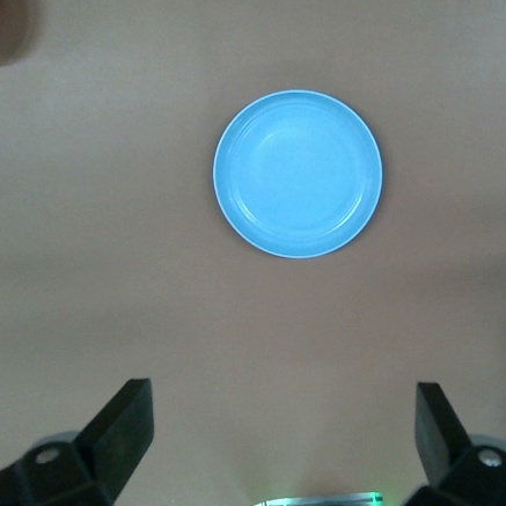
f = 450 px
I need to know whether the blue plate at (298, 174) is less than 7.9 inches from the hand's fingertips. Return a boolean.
False
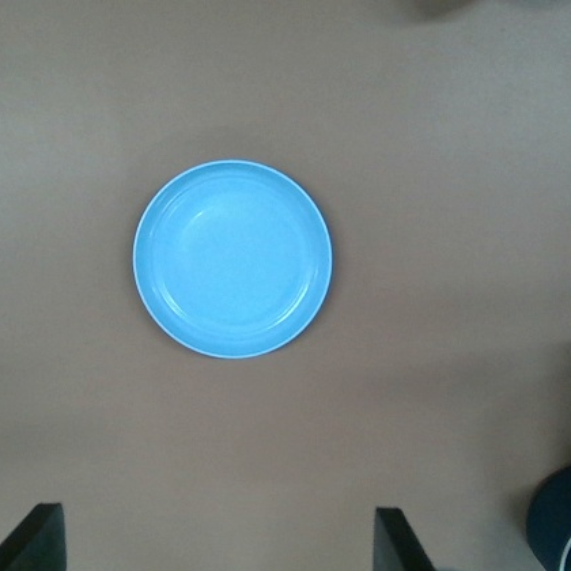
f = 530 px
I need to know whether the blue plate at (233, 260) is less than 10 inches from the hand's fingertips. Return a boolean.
False
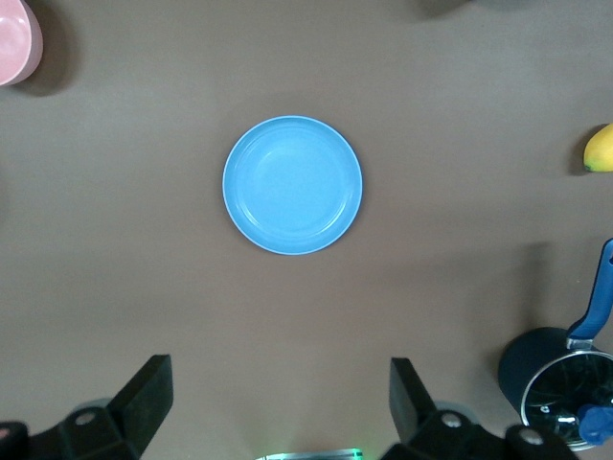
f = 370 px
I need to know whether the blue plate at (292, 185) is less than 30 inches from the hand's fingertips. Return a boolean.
True
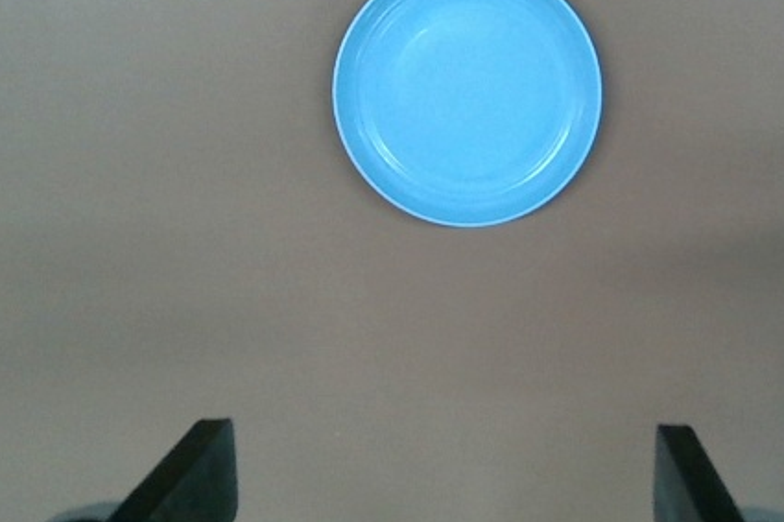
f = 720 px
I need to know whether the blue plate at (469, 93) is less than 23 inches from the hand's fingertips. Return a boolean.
True
